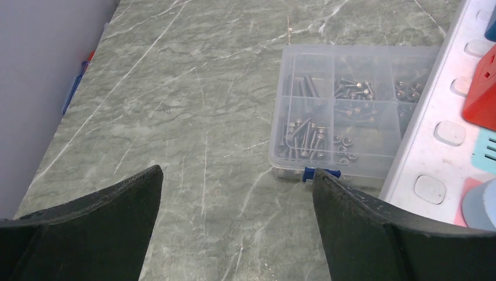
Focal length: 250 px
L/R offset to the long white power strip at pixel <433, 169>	Right by 11.4 centimetres
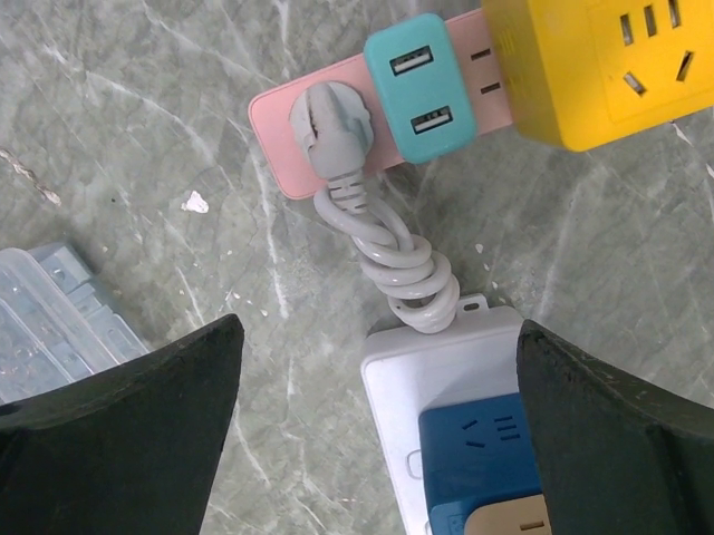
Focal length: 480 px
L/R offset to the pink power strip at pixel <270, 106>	Left by 4.4 centimetres
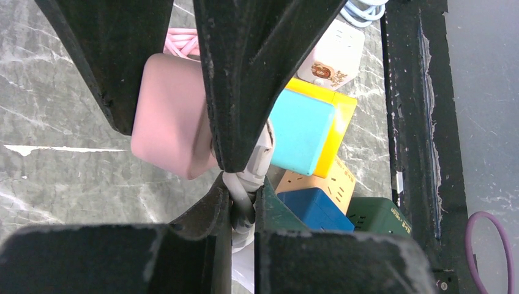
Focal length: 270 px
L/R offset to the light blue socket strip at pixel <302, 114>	Right by 2.8 centimetres
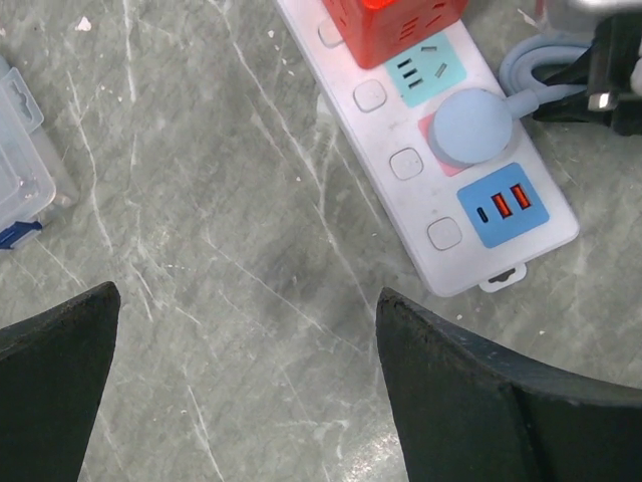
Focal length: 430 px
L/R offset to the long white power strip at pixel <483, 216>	Right by 11.8 centimetres
